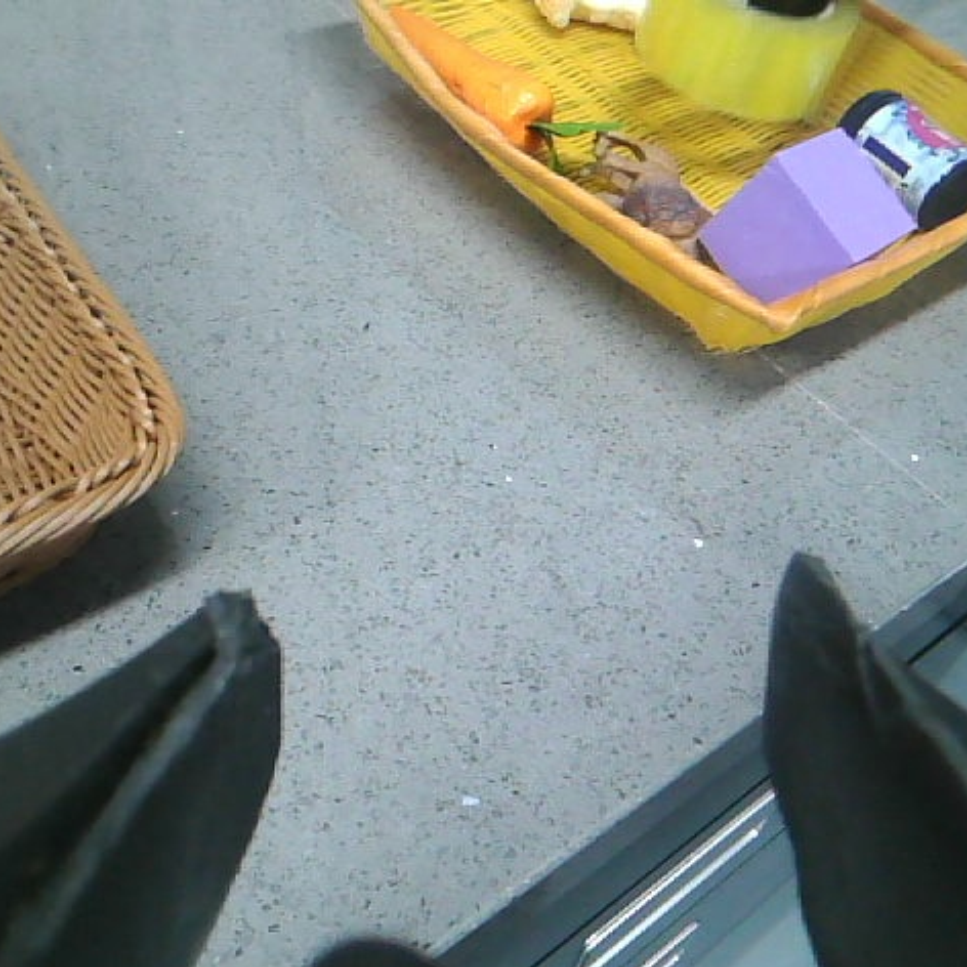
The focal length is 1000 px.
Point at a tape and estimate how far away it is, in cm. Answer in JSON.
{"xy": [750, 46], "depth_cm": 51.9}
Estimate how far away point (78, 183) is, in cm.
51.1
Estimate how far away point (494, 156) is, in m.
0.481
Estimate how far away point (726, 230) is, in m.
0.469
